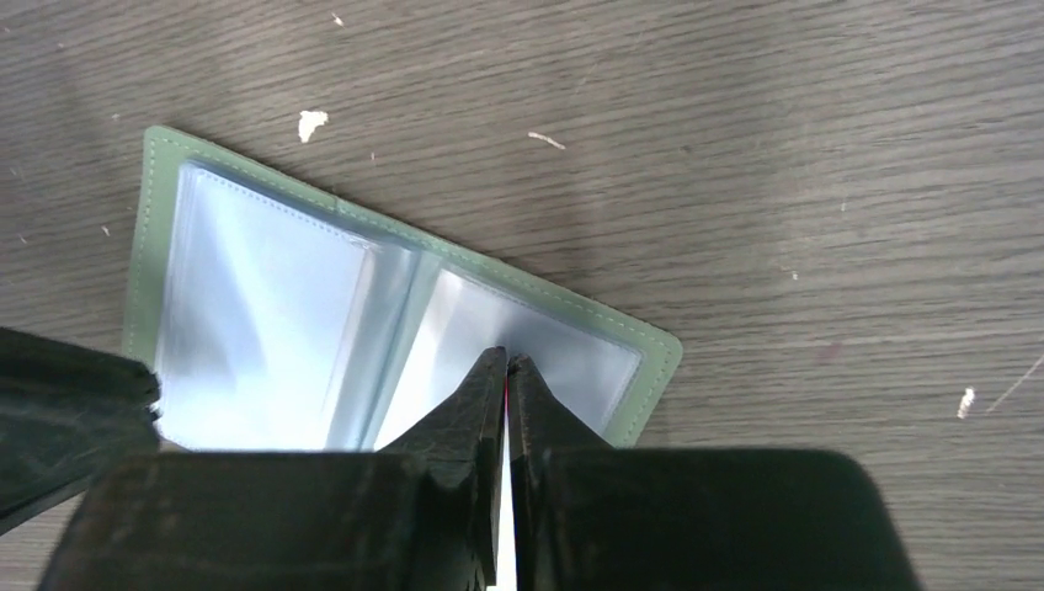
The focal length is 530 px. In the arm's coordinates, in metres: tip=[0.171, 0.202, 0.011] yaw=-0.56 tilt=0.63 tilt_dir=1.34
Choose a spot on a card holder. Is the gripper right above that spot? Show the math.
Card holder: pixel (317, 317)
Going straight down, the gripper lands at: (508, 360)
Gap right in the image ~ -0.054 m
Gap up in the image ~ 0.012 m
Image right, in the arm's axes = (cos(yaw), sin(yaw)) = (cos(-0.56), sin(-0.56)) = (0.847, -0.531)
Image up, in the arm's axes = (-sin(yaw), cos(yaw)) = (0.531, 0.847)
Move = gap right * image right + gap up * image up = -0.054 * (0.847, -0.531) + 0.012 * (0.531, 0.847) = (-0.039, 0.039) m
Target = tip + move = (0.171, 0.202) + (-0.039, 0.039) = (0.132, 0.241) m
Distance to move = sqrt((-0.039)**2 + 0.039**2) = 0.055 m
Lined up (within 0.02 m)? 0.055 >= 0.02, so no
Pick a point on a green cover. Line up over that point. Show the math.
Green cover: pixel (171, 147)
Going straight down, the gripper lands at: (508, 360)
Gap right in the image ~ -0.100 m
Gap up in the image ~ 0.059 m
Image right, in the arm's axes = (cos(yaw), sin(yaw)) = (cos(-0.56), sin(-0.56)) = (0.847, -0.531)
Image up, in the arm's axes = (-sin(yaw), cos(yaw)) = (0.531, 0.847)
Move = gap right * image right + gap up * image up = -0.100 * (0.847, -0.531) + 0.059 * (0.531, 0.847) = (-0.053, 0.103) m
Target = tip + move = (0.171, 0.202) + (-0.053, 0.103) = (0.118, 0.305) m
Distance to move = sqrt((-0.053)**2 + 0.103**2) = 0.116 m
Lined up already (within 0.02 m)? 0.116 >= 0.02, so no
